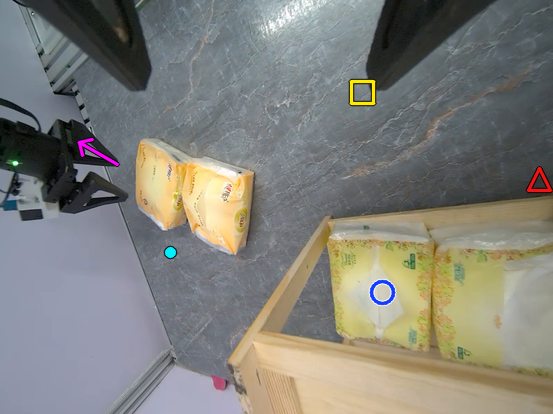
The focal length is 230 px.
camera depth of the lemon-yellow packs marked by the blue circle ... 244 millimetres
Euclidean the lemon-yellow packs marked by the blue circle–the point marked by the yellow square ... 203 millimetres
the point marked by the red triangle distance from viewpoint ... 229 millimetres
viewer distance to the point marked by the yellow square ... 267 millimetres
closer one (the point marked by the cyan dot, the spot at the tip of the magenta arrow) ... the spot at the tip of the magenta arrow
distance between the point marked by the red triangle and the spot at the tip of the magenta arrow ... 523 millimetres
